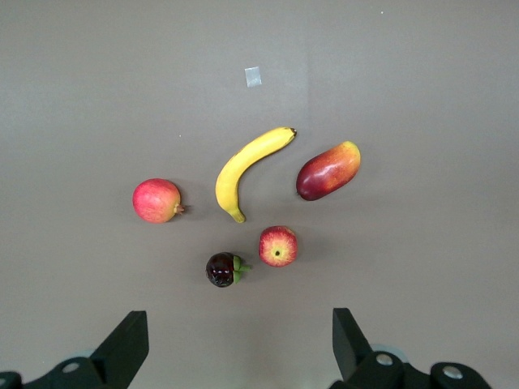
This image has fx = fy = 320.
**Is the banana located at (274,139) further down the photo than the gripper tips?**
nope

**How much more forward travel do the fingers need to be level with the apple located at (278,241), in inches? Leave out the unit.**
14.3

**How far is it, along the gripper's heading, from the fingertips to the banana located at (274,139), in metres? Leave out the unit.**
0.371

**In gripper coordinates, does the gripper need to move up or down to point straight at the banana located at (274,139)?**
up

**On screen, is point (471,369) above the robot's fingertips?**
nope

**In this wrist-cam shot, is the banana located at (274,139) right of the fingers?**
yep

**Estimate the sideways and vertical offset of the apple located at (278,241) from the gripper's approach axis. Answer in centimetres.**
right by 3.7, then down by 4.2

